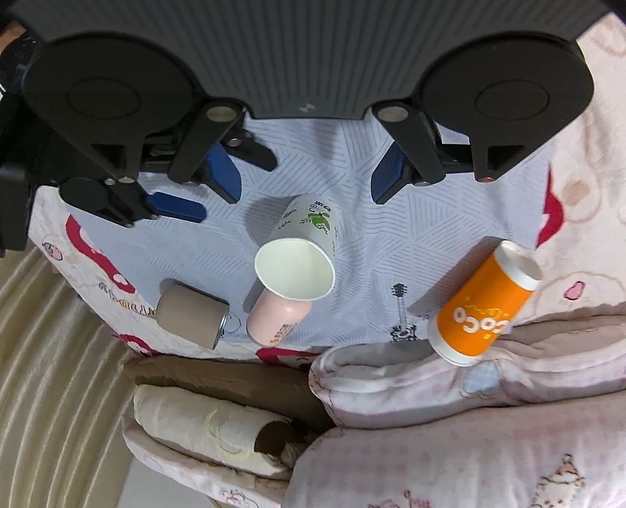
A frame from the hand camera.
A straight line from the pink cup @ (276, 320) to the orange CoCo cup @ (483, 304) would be 22.7cm long.
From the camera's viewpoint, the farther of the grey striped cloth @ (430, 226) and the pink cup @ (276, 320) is the pink cup.
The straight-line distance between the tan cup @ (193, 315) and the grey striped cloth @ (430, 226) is 32.9cm.
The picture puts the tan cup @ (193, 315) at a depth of 38.9cm.
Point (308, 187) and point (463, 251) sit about 17.1cm from each other.
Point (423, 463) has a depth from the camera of 27.7cm.
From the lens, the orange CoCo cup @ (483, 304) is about 24.8cm away.
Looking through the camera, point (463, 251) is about 27.5cm away.
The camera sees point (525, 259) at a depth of 23.3cm.
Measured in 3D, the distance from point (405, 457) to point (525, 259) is 27.3cm.
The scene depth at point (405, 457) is 29.7cm.
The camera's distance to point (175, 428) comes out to 54.9cm.
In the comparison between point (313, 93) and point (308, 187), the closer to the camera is point (313, 93).
